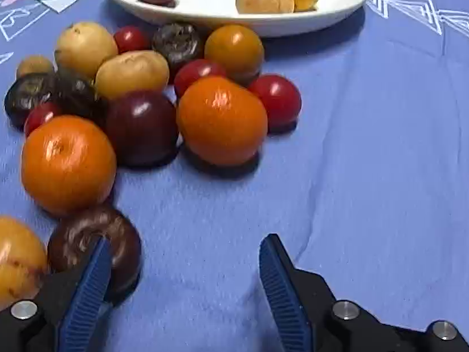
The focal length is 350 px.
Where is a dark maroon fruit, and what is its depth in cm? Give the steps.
Pixel: (139, 126)
Endpoints: (136, 91), (146, 166)
Span in the image = √((146 - 136)² + (166 - 91)²) = 76 px
True span ≈ 3.9 cm
Distance from the camera = focal length · true span / span in the image = 350 · 3.9 / 76 = 18.0 cm
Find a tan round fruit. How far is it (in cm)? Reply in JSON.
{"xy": [0, 258], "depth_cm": 11.9}
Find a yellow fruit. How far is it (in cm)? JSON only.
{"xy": [86, 44], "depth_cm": 20.9}
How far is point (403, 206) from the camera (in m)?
0.154
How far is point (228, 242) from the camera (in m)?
0.154
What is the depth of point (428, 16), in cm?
28.4
